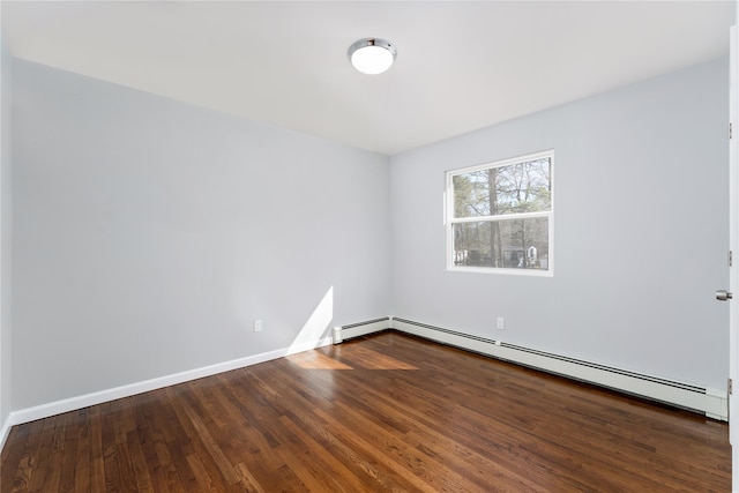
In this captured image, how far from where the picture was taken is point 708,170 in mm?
2203

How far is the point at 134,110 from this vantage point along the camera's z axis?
2566 mm

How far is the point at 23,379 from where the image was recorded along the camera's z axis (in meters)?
2.15

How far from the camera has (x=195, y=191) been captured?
287 centimetres

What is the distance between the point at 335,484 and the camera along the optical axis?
161cm

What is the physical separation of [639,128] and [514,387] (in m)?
2.32

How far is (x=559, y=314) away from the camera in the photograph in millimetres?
2912

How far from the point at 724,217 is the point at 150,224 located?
4302 mm

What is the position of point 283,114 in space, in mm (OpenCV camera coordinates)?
(-848, -1298, 3094)

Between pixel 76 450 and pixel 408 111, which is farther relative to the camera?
pixel 408 111

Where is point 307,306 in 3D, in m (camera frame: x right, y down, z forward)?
(-0.72, 0.70, 3.64)

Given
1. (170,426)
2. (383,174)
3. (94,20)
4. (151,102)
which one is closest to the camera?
(94,20)

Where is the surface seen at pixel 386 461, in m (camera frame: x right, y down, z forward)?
(0.09, 1.21, 1.77)

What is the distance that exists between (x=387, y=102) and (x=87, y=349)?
3.13 metres

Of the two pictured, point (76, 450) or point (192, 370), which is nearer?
point (76, 450)

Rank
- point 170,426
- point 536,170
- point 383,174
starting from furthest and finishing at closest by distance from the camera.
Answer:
point 383,174, point 536,170, point 170,426

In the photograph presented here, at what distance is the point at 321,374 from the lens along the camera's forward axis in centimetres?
296

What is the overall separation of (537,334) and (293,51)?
10.5ft

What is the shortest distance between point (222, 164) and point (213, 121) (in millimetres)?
399

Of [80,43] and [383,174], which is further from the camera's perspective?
[383,174]

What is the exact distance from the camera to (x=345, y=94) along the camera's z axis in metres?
2.68

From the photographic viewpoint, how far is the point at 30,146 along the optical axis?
2.18 meters

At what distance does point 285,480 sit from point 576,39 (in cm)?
308
